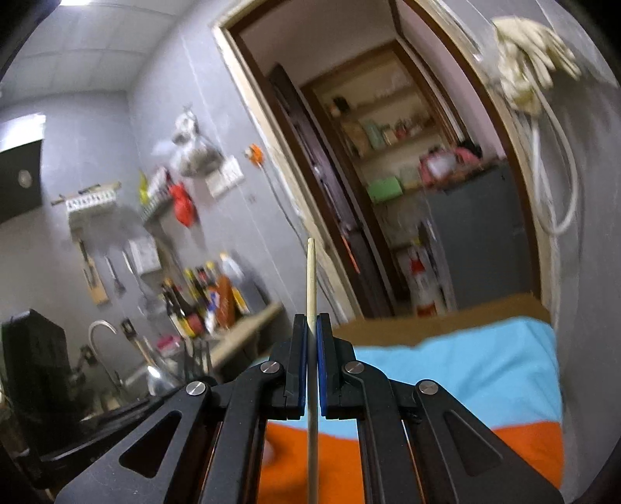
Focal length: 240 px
From where the picture was taken, the point at <271, 121> is about 70.4 cm away.
From the camera's viewpoint, the closer of the point at <229, 152> and the point at <336, 414> is the point at <336, 414>.
In this photo, of the point at <346, 157> and the point at <146, 113>, the more distant one is the point at <346, 157>.
